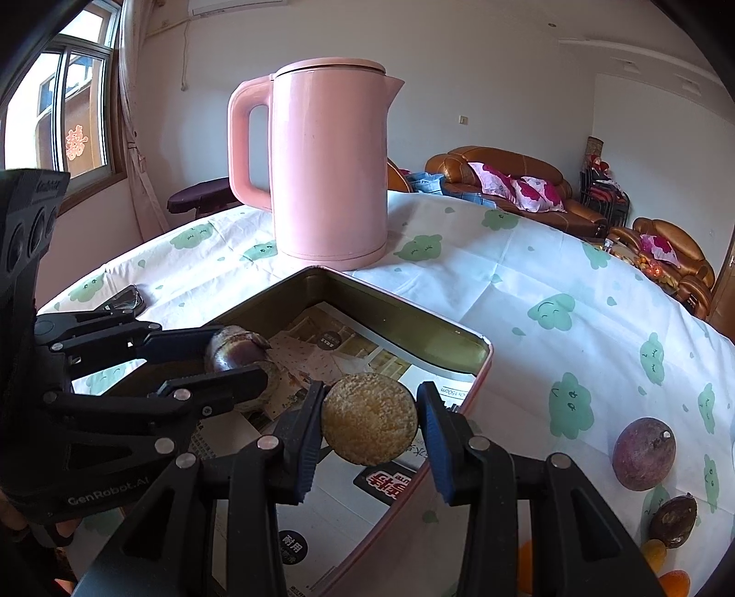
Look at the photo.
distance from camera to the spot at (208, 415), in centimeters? 10.1 cm
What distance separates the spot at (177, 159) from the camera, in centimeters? 158.7 cm
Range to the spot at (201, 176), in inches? 69.5 in
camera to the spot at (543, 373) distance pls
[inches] 7.6 in
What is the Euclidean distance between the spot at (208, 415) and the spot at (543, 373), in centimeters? 22.8 cm
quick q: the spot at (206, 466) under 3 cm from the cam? no
